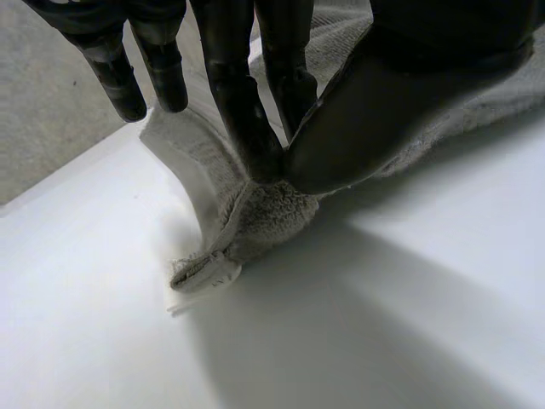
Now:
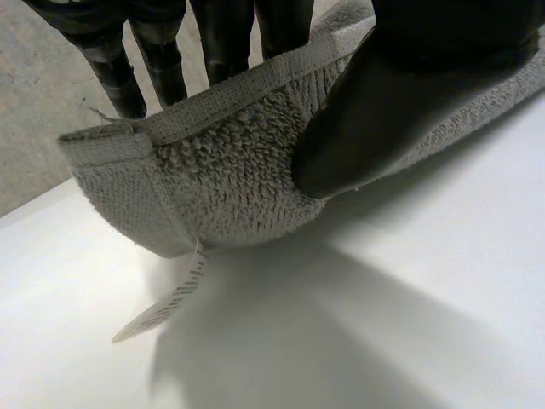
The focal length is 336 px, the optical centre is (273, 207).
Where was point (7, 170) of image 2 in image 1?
[7, 158]
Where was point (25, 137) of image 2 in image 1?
[20, 124]
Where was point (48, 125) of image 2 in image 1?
[42, 111]
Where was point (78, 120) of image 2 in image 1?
[71, 104]
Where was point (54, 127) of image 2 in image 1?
[48, 112]
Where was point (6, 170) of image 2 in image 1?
[6, 158]
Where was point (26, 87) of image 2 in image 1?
[16, 73]
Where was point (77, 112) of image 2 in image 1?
[70, 96]
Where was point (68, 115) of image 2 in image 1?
[60, 100]
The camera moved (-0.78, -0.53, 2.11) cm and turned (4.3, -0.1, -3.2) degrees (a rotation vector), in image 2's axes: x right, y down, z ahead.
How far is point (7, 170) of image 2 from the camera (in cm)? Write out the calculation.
Match in image 1: (7, 158)
Lens distortion: small
With the camera's turn undone = (7, 158) rotated by (-4.3, 0.1, 3.2) degrees = (13, 169)
Parallax in x = 13 - 7 = 6 px, too small to triangulate
Depth by eye: about 53.3 cm
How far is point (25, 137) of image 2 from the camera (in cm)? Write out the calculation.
Match in image 1: (20, 124)
Lens distortion: small
With the camera's turn undone = (20, 124) rotated by (-4.3, 0.1, 3.2) degrees = (29, 137)
Parallax in x = 29 - 25 = 4 px, too small to triangulate
Depth by eye: about 53.3 cm
